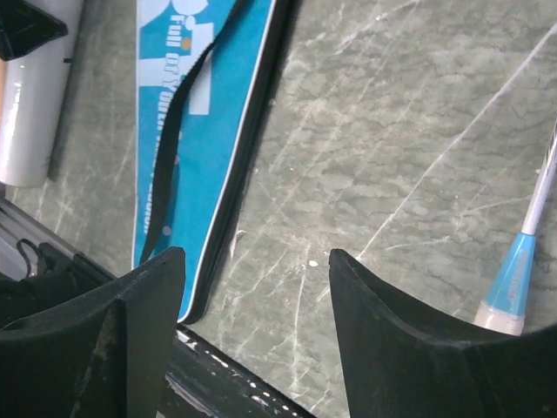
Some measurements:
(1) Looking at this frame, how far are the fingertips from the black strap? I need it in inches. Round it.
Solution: 10
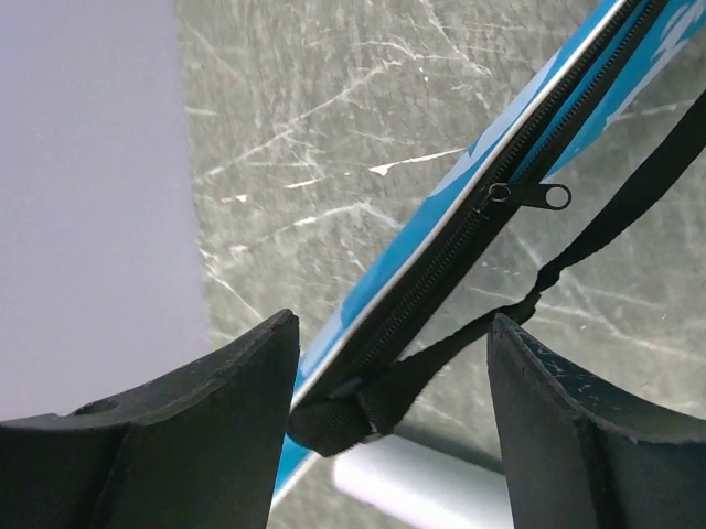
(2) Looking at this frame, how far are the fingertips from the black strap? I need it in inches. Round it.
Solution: 2
